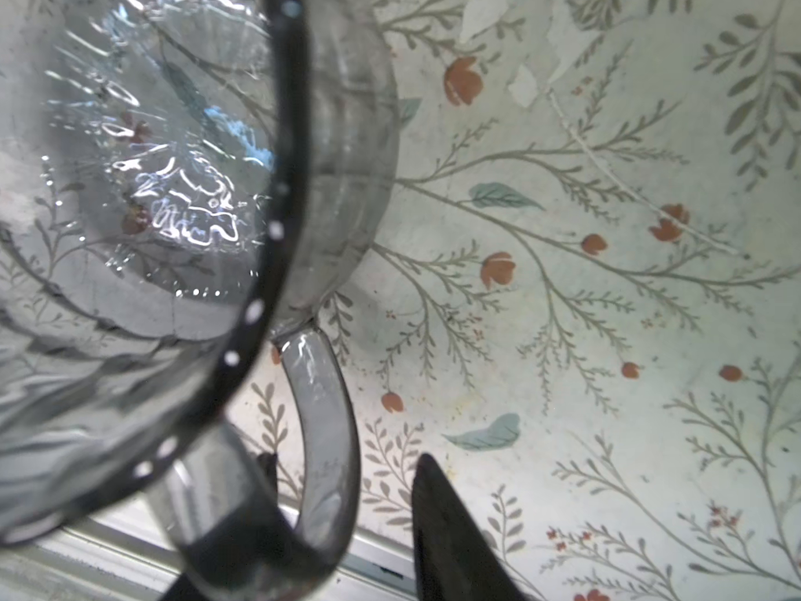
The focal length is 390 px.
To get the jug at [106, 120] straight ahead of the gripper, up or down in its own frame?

It's up.

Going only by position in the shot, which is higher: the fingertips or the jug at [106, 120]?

In the shot, the jug at [106, 120] appears higher than the fingertips.

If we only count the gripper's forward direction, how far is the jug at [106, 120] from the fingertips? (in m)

Something like 0.061 meters.

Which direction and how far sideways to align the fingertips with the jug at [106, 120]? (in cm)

My estimate is 7.1 centimeters to the left.

